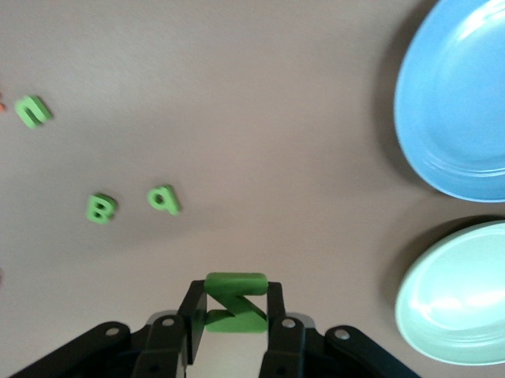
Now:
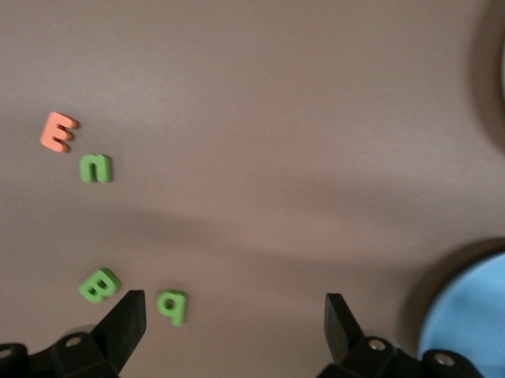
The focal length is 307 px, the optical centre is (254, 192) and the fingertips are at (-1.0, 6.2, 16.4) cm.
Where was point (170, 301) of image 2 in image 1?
[158, 196]
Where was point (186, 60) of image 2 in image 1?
out of view
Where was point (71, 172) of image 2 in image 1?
[19, 125]
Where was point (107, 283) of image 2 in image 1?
[104, 204]
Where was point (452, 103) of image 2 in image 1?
out of view
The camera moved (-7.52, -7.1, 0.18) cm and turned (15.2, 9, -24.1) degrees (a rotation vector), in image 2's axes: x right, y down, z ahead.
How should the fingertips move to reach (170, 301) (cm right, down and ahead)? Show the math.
Match in image 1: (158, 196)
Lens distortion: small
Without the rotation = (158, 196) rotated by (-15.2, -9, 24.1) degrees = (90, 226)
Parallax in x = 90 - 170 = -80 px
Pixels from centre = 90 - 254 = -164 px
Depth = (focal length * move right - pixels from centre * move ahead) / parallax = (307 * (-7.52) - (-164) * 0.18) / (-80) = (-2308.64 - (-29.52)) / (-80) = -2279.12 / (-80) = 28.5 cm
Right of the camera = (x - centre x) * depth / focal length = (170 - 254) * 28.5 / 307 = -7.8 cm
Down from the camera = (y - centre y) * depth / focal length = (301 - 192) * 28.5 / 307 = 10.1 cm
From the fingertips = (right, down, depth) - fingertips = (-7.8, 10.1, 28.5) - (-1.0, 6.2, 16.4) = (-6.8, 3.9, 12.1) cm
Is that point where the fingertips would close? no
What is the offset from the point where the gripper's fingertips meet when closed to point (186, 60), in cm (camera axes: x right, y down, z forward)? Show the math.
Match in image 1: out of view, so can't triangulate
Estimated depth ~ 26.1 cm
Right of the camera ~ -5.9 cm
Down from the camera ~ -11.4 cm
From the fingertips = (right, down, depth) - fingertips = (-5.9, -11.4, 26.1) - (-1.0, 6.2, 16.4) = (-4.9, -17.6, 9.7) cm
Is that point where the fingertips would close? no
